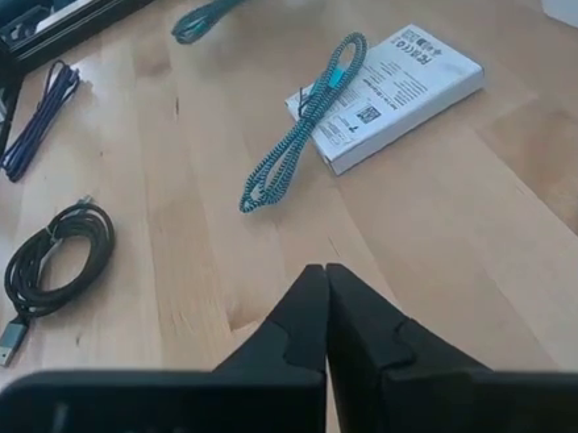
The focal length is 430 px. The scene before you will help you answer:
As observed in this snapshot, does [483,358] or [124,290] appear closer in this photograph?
[483,358]

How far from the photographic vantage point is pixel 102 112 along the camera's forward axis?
470 mm

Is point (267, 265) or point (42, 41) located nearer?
point (267, 265)

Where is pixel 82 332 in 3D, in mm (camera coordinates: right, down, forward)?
(-143, 80, 292)

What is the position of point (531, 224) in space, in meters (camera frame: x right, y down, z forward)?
(0.126, 0.004, 0.222)

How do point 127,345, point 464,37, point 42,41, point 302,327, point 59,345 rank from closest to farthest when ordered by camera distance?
point 302,327
point 127,345
point 59,345
point 464,37
point 42,41

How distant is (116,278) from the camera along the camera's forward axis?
311 millimetres

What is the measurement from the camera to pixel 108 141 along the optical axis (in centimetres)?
42.8

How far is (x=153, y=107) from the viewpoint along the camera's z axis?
435 millimetres

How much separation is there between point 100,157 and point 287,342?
1.321ft

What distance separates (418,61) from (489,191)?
11.5cm

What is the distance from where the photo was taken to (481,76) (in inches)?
10.99

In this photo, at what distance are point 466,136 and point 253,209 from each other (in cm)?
14.8

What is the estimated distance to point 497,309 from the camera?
0.669 feet

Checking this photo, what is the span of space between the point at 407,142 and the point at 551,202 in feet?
0.307

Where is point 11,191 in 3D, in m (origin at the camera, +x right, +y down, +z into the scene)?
(-0.292, -0.026, 0.442)

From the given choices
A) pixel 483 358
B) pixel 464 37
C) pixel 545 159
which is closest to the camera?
pixel 483 358

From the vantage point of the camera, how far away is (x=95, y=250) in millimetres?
317

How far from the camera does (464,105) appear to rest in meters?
0.286

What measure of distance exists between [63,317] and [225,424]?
0.320 meters

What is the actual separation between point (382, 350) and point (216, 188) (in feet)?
0.900

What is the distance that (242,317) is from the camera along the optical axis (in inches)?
9.92

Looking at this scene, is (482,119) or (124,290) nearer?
(482,119)
